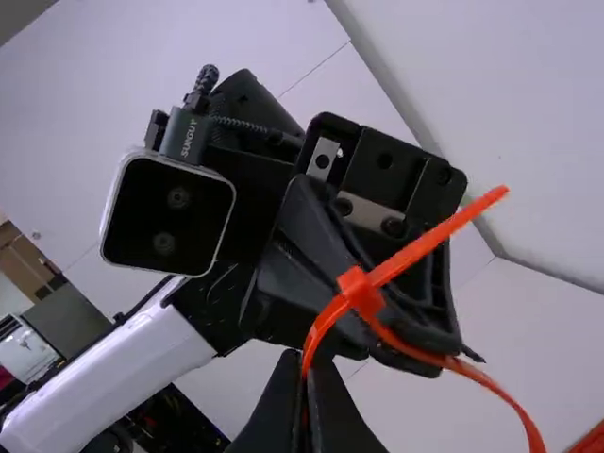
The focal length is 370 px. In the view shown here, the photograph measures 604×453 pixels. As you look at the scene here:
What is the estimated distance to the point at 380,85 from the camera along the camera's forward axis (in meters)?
0.863

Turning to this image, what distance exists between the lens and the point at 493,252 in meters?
0.898

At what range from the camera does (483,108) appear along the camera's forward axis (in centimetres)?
60.9

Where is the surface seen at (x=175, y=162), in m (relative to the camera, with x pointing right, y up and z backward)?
(-0.046, 0.025, -0.133)

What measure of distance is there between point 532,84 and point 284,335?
51.9 centimetres

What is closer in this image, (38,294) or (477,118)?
(477,118)

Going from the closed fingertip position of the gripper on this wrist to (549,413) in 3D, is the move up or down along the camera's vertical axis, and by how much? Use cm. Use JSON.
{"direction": "down", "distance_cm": 23.0}

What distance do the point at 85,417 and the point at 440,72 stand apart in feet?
2.251

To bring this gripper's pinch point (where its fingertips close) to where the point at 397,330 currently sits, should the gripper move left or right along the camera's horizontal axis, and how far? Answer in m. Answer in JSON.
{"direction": "right", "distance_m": 0.020}

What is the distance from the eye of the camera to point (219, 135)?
205 millimetres

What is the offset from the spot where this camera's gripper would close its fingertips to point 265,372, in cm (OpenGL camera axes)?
(-8.8, -29.4, -76.5)

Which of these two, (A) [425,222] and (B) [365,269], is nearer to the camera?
(B) [365,269]

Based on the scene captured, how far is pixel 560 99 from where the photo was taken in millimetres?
472

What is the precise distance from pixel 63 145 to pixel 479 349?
0.905 m

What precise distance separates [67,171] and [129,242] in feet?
2.423

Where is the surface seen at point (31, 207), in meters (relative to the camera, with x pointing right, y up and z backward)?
(-0.546, 0.048, -0.736)

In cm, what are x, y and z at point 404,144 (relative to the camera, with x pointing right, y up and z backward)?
(4.1, 3.5, -15.1)

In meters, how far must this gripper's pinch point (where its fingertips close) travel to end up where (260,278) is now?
0.061

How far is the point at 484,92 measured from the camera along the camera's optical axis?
58.1cm

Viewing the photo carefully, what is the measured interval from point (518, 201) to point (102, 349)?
2.370 ft

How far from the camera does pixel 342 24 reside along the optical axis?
2.632 feet

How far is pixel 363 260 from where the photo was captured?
103 mm

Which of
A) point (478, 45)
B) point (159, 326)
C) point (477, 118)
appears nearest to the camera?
point (159, 326)

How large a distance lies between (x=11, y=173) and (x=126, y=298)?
13.08 inches

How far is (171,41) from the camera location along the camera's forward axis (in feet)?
2.371

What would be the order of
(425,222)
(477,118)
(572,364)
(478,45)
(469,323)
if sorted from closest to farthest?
1. (425,222)
2. (478,45)
3. (572,364)
4. (477,118)
5. (469,323)

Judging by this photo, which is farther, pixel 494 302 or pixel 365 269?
pixel 494 302
